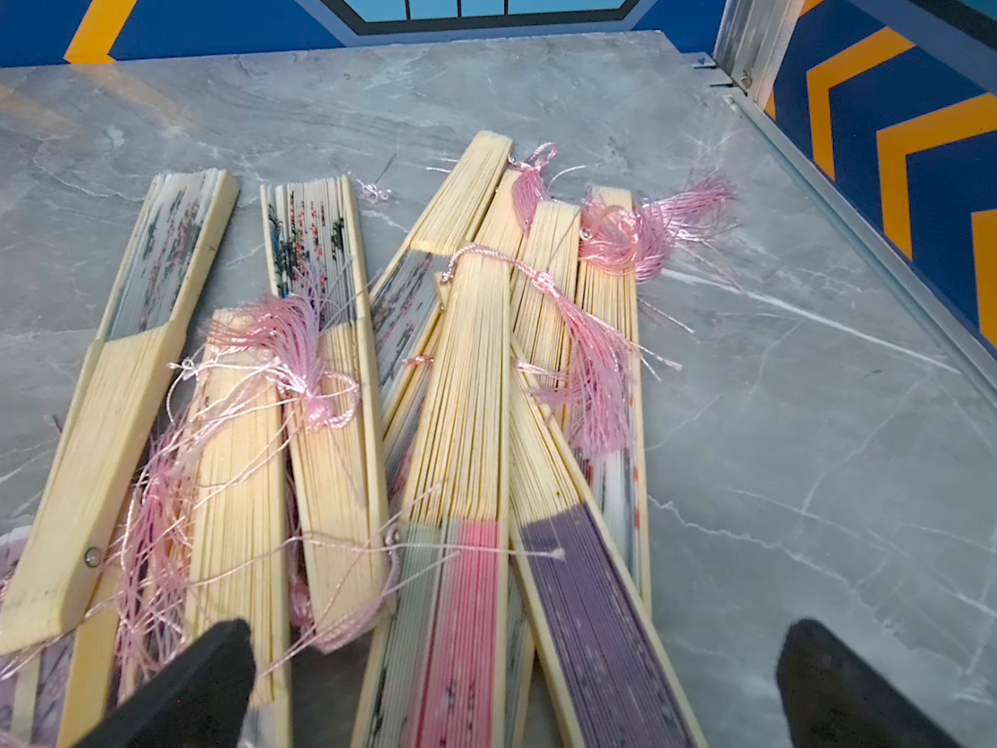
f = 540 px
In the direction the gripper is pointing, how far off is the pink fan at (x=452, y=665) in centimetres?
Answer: 2.0
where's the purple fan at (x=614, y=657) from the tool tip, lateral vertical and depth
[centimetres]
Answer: 2.3 right, then 3.9 down, then 2.8 forward
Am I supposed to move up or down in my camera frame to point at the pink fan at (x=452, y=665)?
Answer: down
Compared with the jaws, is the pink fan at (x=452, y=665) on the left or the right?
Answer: left
